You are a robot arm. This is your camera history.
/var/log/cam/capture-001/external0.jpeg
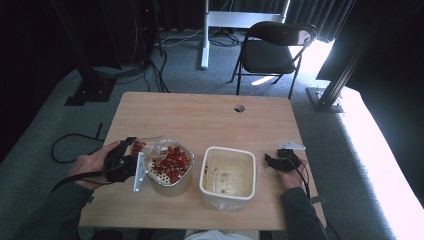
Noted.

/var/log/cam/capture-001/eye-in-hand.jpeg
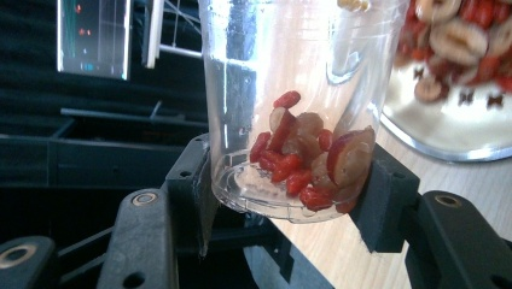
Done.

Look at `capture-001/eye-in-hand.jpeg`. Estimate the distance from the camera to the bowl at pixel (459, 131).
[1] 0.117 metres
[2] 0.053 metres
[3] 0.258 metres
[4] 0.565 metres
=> 1
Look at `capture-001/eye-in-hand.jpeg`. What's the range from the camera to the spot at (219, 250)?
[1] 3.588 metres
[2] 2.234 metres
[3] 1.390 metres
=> 3
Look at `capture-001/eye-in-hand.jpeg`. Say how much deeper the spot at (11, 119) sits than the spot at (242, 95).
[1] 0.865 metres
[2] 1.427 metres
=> 2
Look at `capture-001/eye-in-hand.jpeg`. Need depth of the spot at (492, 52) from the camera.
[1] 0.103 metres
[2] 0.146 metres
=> 1
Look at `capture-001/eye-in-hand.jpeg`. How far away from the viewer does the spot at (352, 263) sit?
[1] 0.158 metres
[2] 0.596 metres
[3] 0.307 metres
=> 3
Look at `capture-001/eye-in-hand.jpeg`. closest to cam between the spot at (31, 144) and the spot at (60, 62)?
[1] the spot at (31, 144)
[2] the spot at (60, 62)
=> 1
